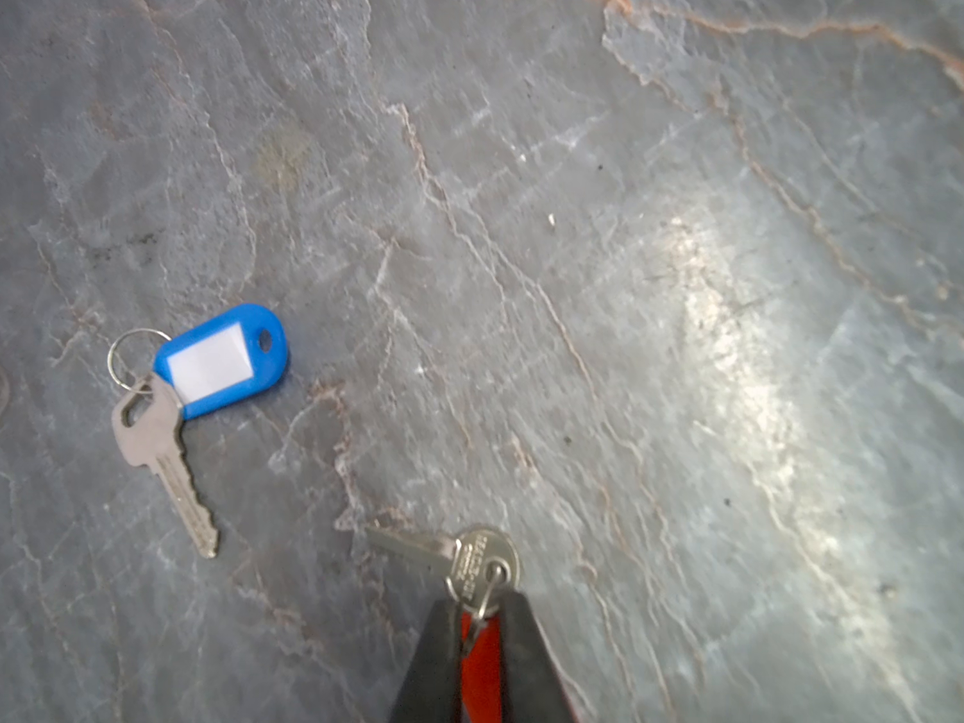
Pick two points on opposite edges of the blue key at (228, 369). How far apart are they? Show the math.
Actual size ≈ 2.3 cm
Edge pixels: (205, 322), (243, 398)
Apparent size = √((243 - 205)² + (398 - 322)²) = 85 px
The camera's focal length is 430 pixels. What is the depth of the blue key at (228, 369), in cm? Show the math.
Distance = focal length × actual size / apparent size = 430 × 2.3 / 85 = 11.6 cm
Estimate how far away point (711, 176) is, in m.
0.107
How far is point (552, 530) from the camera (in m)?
0.102
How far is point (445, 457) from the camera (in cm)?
11.0
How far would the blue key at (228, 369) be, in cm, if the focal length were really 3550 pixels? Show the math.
Distance = focal length × actual size / apparent size = 3550 × 2.3 / 85 = 96.1 cm
